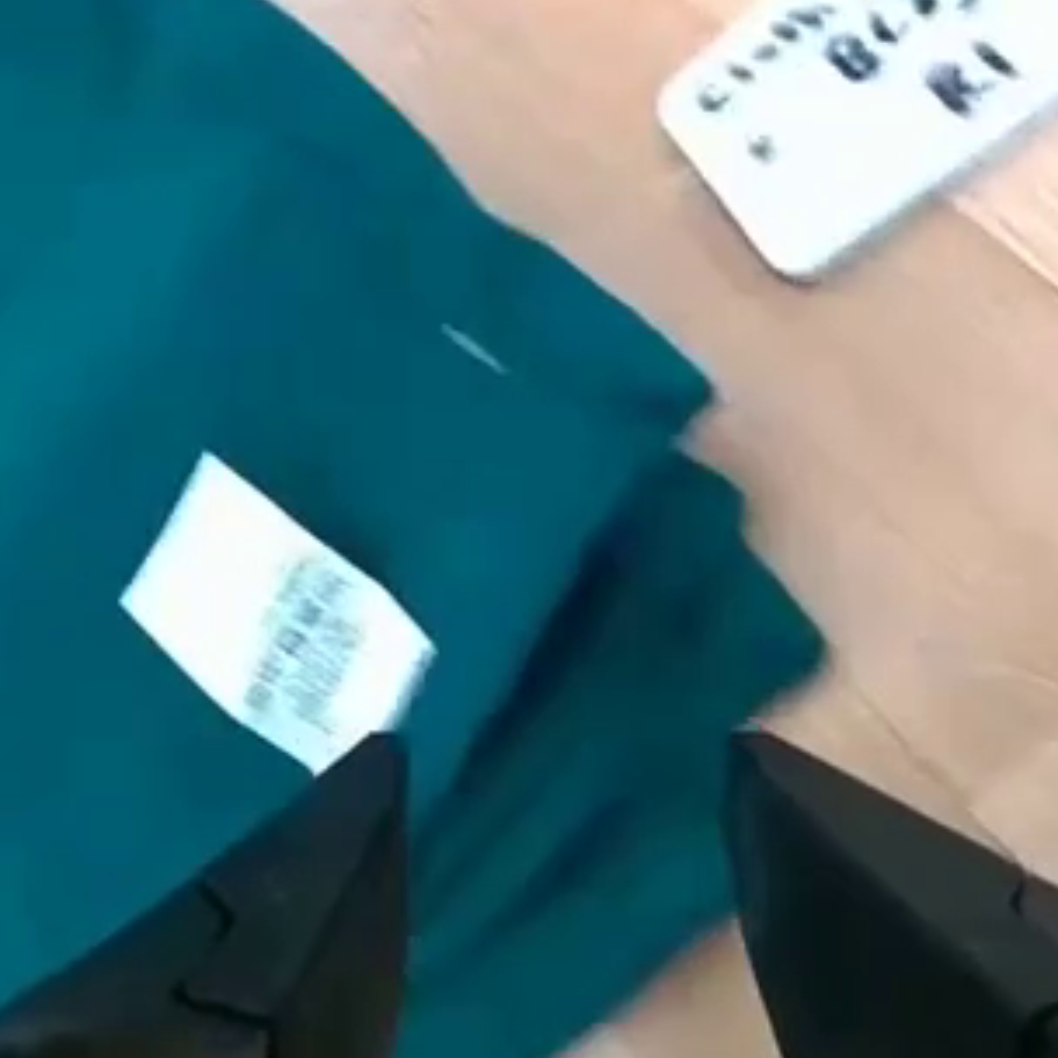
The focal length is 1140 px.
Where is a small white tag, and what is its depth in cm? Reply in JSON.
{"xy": [297, 645], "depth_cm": 15.7}
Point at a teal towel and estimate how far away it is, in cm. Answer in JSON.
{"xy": [29, 245], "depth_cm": 19.4}
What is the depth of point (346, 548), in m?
0.156
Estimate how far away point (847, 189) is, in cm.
13.9
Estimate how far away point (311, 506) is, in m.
0.160
